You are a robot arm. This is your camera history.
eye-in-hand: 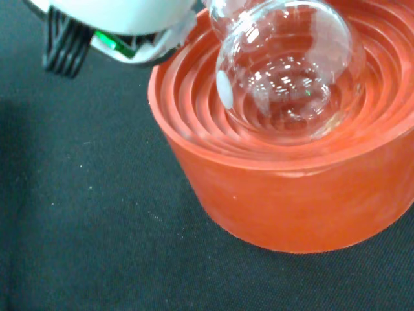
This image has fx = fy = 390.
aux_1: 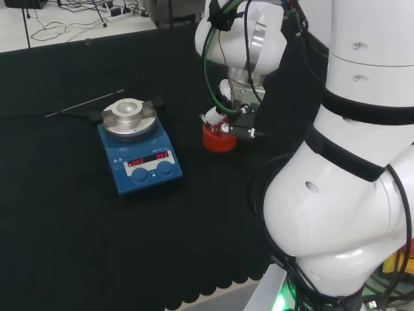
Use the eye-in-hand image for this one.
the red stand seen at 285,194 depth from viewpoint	11 cm
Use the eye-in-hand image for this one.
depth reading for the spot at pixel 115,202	17 cm
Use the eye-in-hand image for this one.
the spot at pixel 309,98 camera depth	13 cm
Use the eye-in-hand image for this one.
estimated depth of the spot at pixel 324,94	13 cm
